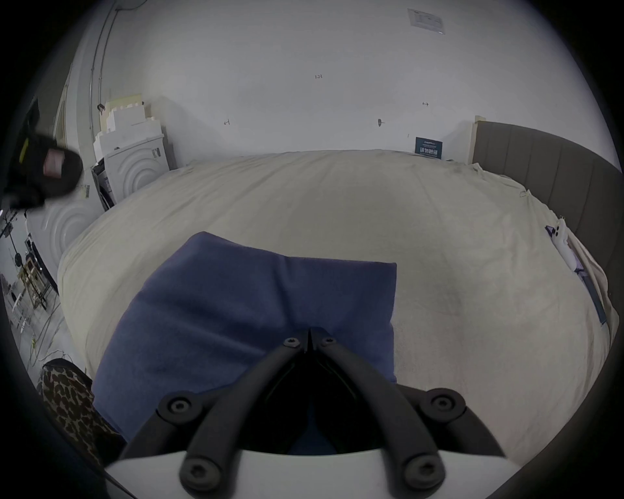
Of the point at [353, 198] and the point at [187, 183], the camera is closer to the point at [353, 198].
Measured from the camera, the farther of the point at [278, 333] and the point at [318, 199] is the point at [318, 199].
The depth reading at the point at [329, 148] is 39 inches.
